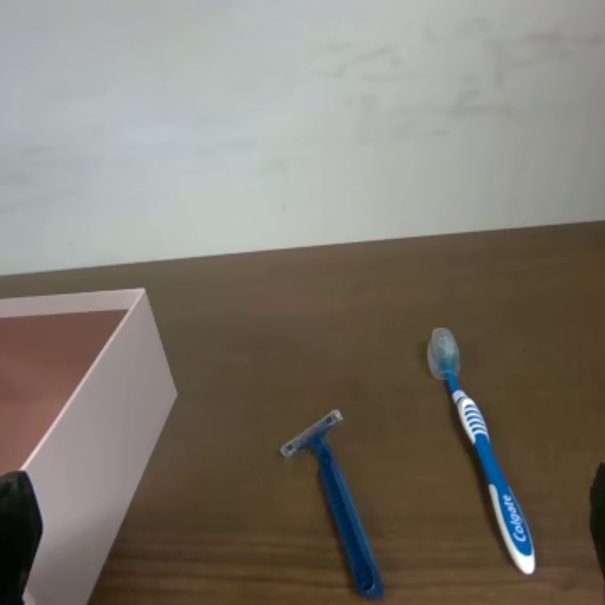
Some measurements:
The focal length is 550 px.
Drawing a vertical divider line midway between the toothbrush at (444, 358) and the blue razor at (310, 439), which side of it is the toothbrush at (444, 358) on, left or right?
right
If a sideways scanning beam hits the toothbrush at (444, 358) after the blue razor at (310, 439), is it travelling toward the left or right?
right
